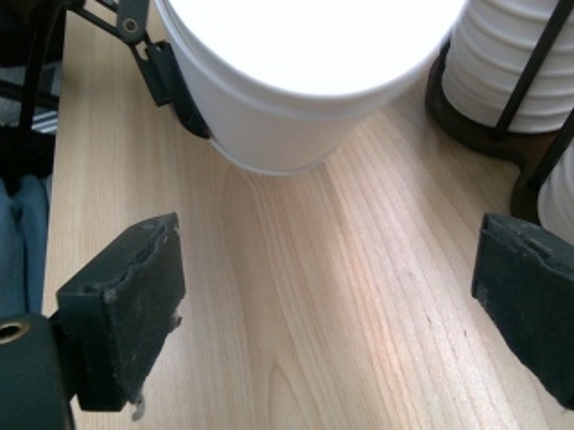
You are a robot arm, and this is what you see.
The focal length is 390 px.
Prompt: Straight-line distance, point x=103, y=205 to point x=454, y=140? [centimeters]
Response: roughly 23.2 cm

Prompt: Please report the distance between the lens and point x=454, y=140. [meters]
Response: roughly 0.244 m

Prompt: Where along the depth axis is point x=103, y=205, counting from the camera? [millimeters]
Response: roughly 261 mm

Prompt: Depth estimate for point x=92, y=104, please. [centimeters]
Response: roughly 31.2 cm

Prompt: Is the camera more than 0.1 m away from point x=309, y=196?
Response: yes

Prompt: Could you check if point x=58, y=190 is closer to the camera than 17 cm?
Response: no

